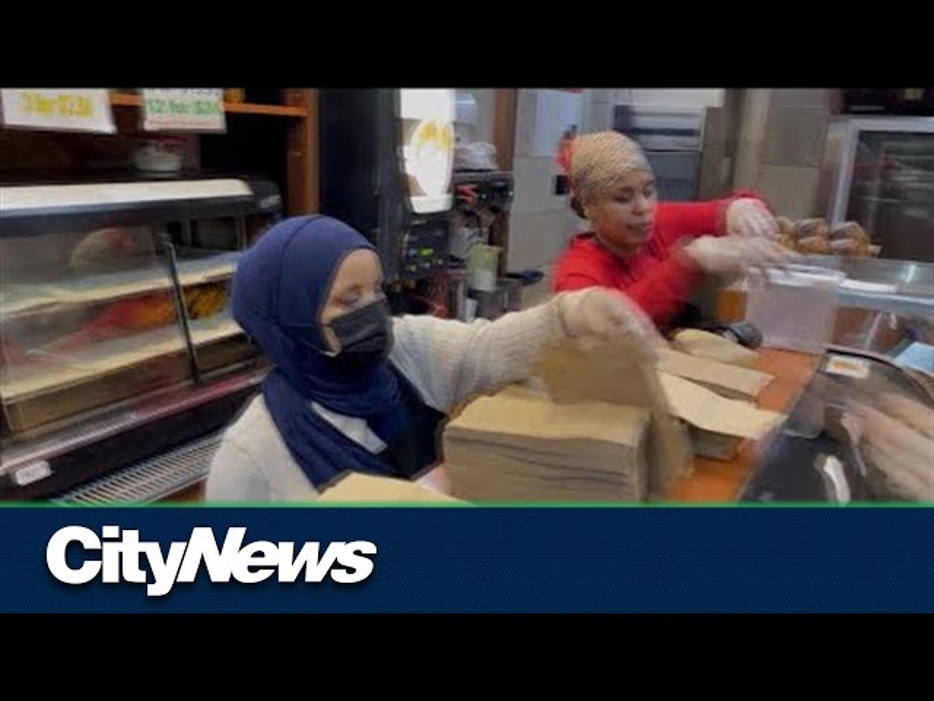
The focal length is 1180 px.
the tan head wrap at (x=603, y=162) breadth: 15 cm.
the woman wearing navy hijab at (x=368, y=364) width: 39 cm.
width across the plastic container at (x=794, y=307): 18 cm.
